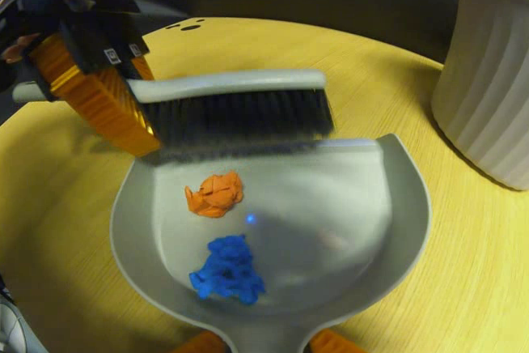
The estimated distance from the yellow table at <474, 302> to the grey dustpan at <314, 237> is 13 cm.
The estimated distance from the orange paper wad at <214, 194> to the blue paper wad at <230, 279> is 6 cm.
The real width of the orange paper wad at <214, 194> is roughly 4 cm.
The distance from the camera to the grey dustpan at <314, 237> is 16 cm.
The photo places the orange paper wad at <214, 194> at a depth of 17 cm.
